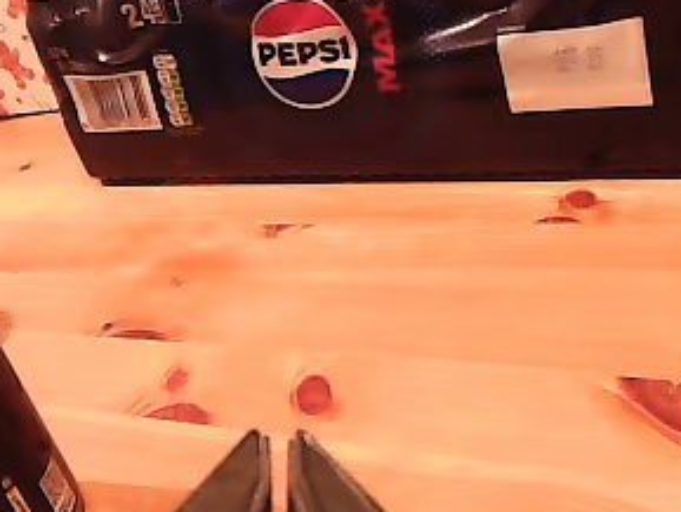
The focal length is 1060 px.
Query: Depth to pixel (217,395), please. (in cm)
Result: approximately 43 cm
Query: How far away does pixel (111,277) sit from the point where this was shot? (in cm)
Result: approximately 54 cm
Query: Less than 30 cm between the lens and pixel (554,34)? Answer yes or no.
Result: no
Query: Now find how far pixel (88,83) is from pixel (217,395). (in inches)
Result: approximately 10 in
